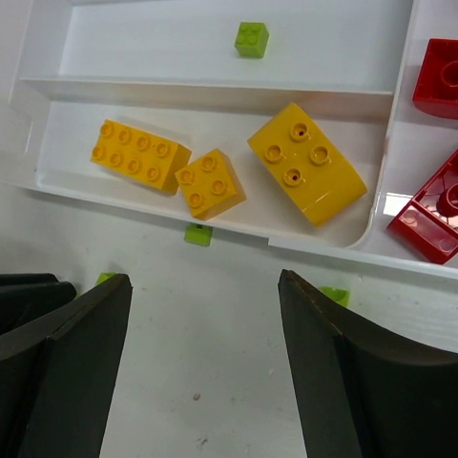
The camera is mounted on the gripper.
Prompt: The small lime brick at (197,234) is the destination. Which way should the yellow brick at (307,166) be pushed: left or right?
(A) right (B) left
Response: (B) left

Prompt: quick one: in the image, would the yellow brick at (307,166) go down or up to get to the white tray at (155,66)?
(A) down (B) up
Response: (B) up

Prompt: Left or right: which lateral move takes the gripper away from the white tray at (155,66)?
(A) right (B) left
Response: (A) right

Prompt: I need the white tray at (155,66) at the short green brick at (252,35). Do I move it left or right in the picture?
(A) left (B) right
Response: (B) right

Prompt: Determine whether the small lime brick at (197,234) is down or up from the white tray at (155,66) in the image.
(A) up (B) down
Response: (B) down

